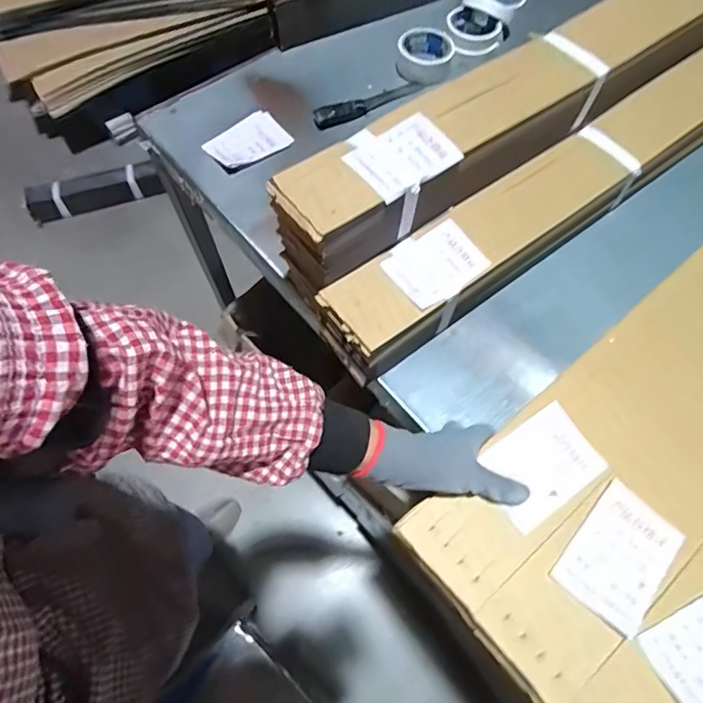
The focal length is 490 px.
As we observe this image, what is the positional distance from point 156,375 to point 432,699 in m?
1.197

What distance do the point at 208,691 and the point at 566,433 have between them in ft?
1.342

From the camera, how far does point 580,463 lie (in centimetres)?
45.6

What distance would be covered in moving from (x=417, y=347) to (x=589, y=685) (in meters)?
0.363

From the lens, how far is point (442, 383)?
0.590 meters

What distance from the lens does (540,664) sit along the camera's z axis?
1.305ft

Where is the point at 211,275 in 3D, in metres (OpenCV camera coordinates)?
(-0.299, -0.162, 1.048)

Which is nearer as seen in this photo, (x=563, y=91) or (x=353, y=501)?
(x=563, y=91)

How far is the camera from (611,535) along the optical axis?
0.431 meters

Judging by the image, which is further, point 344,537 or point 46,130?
point 46,130

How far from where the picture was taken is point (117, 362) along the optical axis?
266 mm

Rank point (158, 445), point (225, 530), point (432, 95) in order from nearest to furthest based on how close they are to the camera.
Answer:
point (158, 445), point (432, 95), point (225, 530)

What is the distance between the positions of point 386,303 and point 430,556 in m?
0.256

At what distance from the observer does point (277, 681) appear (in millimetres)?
459

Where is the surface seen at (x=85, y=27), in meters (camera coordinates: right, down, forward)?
(-0.985, -1.202, 1.814)

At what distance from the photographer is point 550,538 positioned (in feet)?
1.418

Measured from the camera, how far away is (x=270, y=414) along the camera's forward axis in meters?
0.349

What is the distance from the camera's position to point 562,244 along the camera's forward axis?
673mm

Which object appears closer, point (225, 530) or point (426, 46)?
point (426, 46)

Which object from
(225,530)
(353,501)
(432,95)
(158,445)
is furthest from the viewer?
(225,530)

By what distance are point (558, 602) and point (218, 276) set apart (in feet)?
2.845

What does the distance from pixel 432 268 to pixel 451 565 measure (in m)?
0.309

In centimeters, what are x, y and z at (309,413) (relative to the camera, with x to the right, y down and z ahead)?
(-3.2, 4.7, 37.0)
